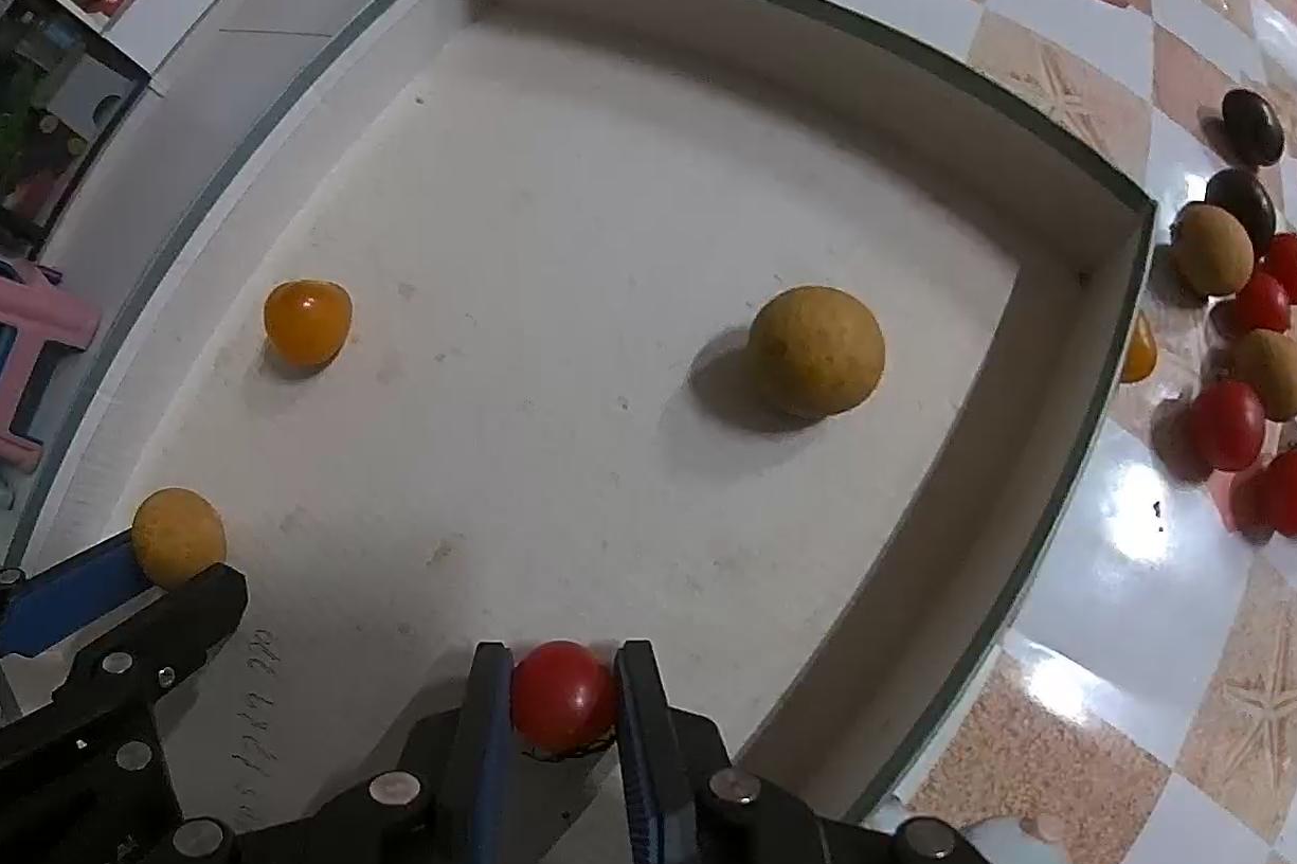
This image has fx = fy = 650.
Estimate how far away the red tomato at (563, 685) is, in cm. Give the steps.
Real size ≈ 2.0 cm
Endpoints: (563, 642), (563, 752)
Size in pixels = 752 − 642 = 110 px
Distance = focal length × real size ÷ size in pixels = 650 × 2.0 ÷ 110 = 11.8 cm
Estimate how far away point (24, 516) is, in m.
0.155
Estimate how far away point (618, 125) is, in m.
0.154
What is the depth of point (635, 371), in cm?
14.2
